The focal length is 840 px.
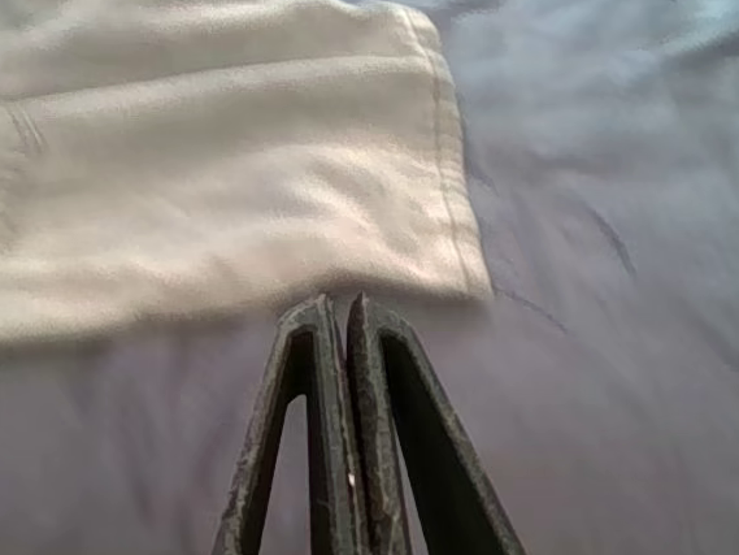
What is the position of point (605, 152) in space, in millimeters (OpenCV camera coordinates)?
(136, -71, 517)

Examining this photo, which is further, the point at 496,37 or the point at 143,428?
the point at 496,37

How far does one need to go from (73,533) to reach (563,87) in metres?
0.401

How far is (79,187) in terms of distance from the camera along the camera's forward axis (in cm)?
50.8

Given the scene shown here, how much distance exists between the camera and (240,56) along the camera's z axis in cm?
56.1

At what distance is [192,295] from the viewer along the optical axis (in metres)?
0.440

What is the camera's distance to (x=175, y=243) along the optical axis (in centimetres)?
47.2

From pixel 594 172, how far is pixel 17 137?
0.348 m

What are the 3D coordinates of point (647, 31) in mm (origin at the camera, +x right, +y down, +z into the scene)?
(181, -161, 596)

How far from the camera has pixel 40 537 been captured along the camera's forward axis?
0.375 m

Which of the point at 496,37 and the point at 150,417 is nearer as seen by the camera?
the point at 150,417

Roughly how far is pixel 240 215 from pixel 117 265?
7.6 centimetres

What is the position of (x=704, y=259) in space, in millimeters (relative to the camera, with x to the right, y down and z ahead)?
(170, -8, 455)

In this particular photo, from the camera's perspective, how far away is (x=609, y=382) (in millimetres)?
408

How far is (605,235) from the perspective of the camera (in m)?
0.469

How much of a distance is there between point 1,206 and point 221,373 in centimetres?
19.4

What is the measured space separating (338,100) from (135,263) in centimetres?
17.4

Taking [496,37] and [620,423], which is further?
[496,37]

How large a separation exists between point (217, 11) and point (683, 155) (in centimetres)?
31.1

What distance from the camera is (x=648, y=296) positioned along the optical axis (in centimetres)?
43.9

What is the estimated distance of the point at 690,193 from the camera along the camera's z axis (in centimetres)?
48.9
